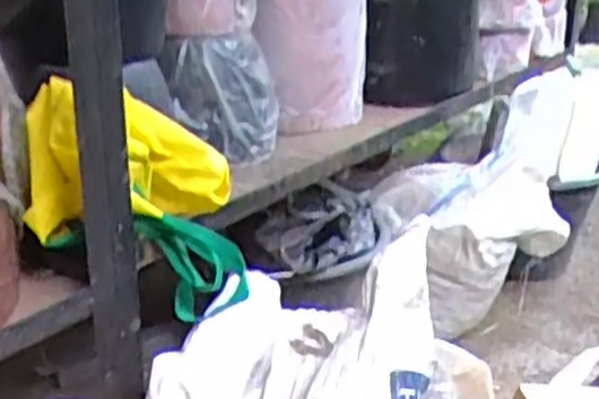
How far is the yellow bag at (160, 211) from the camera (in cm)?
83.2
